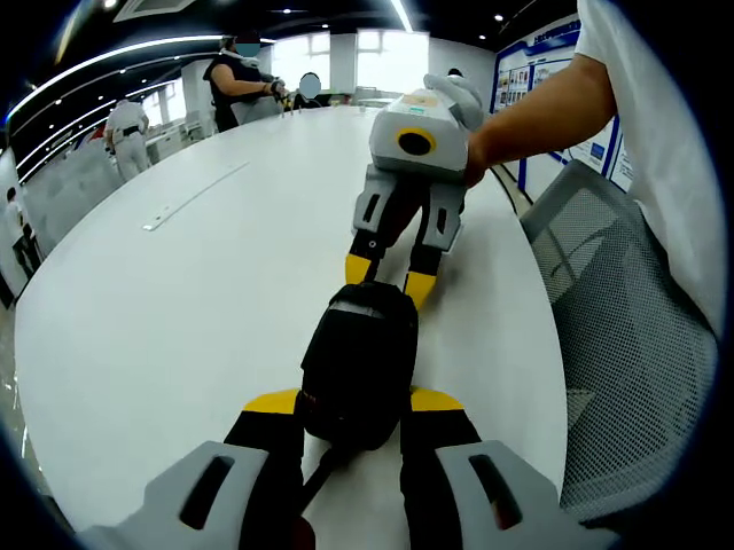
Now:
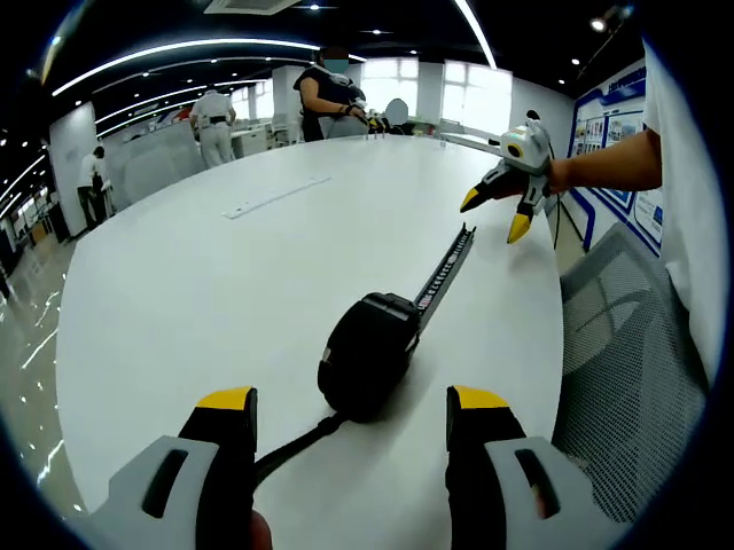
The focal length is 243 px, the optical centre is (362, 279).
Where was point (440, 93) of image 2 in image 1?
[354, 62]
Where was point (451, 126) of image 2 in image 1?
[367, 92]
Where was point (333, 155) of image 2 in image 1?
[250, 139]
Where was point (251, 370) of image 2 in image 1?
[218, 414]
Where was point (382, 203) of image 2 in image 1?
[312, 176]
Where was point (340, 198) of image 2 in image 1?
[265, 180]
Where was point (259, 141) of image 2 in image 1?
[174, 144]
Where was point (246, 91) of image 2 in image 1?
[156, 95]
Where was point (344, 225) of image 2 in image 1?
[276, 207]
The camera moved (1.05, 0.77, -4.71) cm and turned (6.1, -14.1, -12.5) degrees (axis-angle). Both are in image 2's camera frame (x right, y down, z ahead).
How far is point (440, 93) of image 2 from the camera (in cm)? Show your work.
Same point in image 1: (354, 62)
Lens distortion: too large to triangulate
Depth by eye ≈ 404.9 cm
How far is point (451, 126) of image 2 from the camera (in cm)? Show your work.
Same point in image 1: (367, 92)
Lens distortion: too large to triangulate
Depth by eye ≈ 412.8 cm
